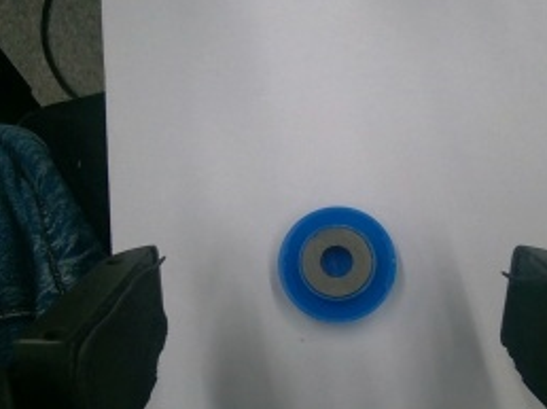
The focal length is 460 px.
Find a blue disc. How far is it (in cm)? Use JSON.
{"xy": [338, 274], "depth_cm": 11.5}
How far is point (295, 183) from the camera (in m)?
0.127
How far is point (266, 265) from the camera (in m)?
0.123
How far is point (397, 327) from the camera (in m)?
0.116
